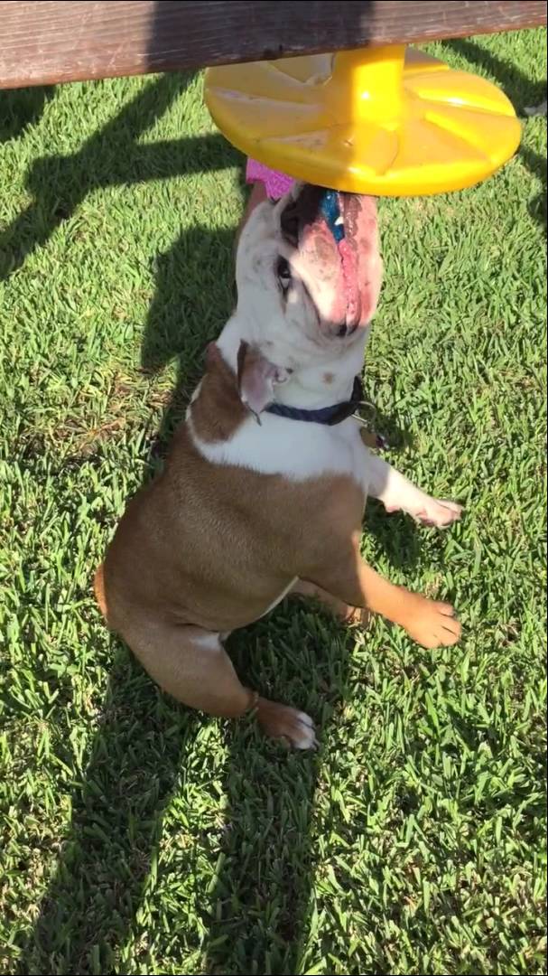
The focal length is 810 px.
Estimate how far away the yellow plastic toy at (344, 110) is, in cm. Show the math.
Opposite edges: (213, 120), (518, 120)
True span ≈ 23.0 cm
Span in pixels = 518 - 213 = 305 px
Depth = focal length * true span / span in pixels = 810 * 23.0 / 305 = 61.1 cm
